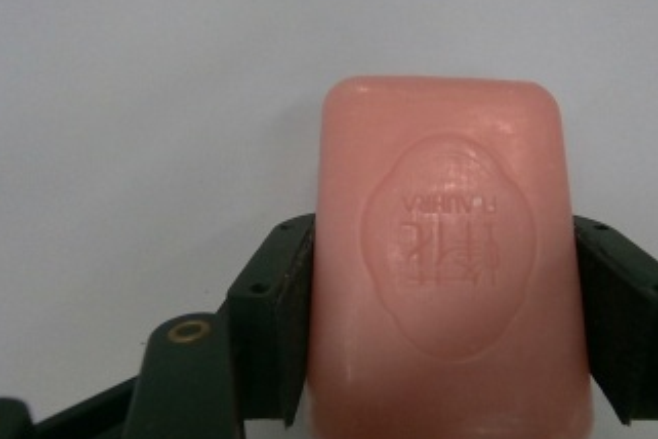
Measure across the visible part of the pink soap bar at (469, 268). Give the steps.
True size ≈ 4.6 cm
Opposite edges: (316, 268), (574, 268)
Size in the image = 574 - 316 = 258 px
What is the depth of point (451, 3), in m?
0.14
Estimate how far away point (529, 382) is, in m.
0.07
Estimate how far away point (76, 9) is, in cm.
13.4
